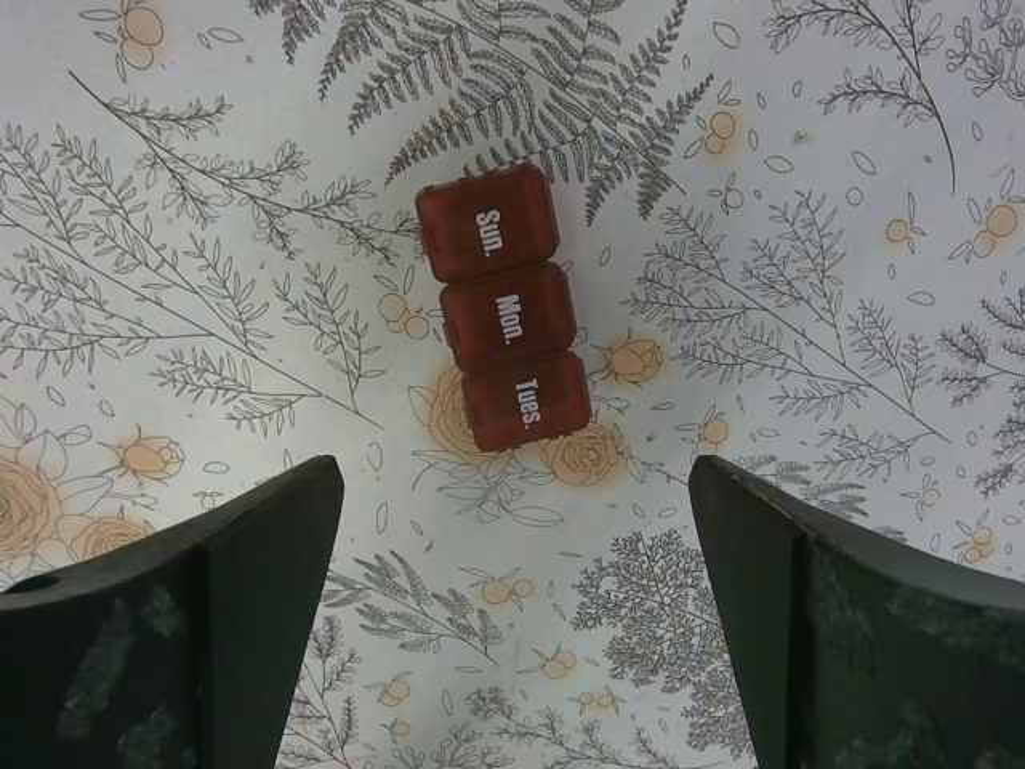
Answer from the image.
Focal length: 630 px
- the pill box near x=486, y=225 actual length (centimeters): 3.9
- width of the pill box near x=486, y=225 (centimeters): 2.8
